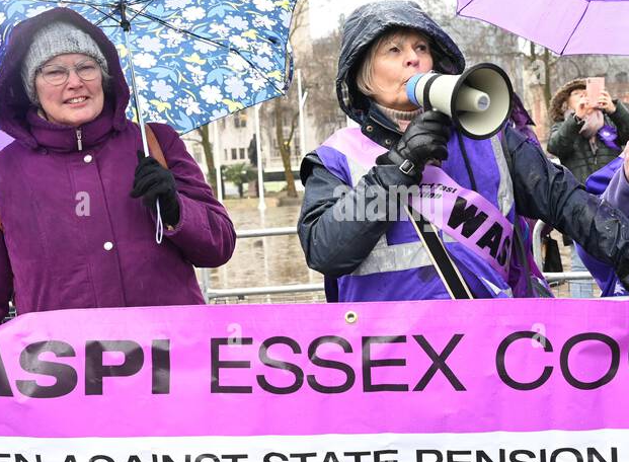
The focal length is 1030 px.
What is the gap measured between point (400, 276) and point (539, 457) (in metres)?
0.62

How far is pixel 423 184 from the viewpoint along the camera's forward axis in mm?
2835

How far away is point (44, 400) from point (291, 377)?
72 cm

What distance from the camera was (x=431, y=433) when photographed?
2.77 meters

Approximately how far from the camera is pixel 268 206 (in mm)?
35098

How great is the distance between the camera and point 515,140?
298 cm

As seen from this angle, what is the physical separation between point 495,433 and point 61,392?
4.04 ft

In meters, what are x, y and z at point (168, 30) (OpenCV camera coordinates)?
(-0.54, -0.75, 3.94)

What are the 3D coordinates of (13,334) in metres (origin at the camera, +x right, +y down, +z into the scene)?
(-0.86, 0.30, 3.03)

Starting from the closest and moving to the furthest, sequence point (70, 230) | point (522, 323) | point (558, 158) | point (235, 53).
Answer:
1. point (522, 323)
2. point (70, 230)
3. point (235, 53)
4. point (558, 158)

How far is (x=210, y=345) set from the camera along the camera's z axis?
2.91 m

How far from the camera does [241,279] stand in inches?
645

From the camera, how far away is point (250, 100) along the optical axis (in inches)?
154

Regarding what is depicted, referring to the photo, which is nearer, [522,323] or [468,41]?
[522,323]

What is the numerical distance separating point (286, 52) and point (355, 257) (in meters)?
1.48

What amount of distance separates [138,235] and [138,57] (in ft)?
3.07

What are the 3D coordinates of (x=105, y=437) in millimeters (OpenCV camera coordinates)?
(-588, 583, 2956)

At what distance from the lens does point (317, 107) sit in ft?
110

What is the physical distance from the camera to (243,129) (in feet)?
230

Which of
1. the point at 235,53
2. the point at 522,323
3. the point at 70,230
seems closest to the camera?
the point at 522,323

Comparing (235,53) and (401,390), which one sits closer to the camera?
(401,390)

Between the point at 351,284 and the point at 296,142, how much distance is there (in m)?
40.7

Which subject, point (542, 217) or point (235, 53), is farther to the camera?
point (235, 53)
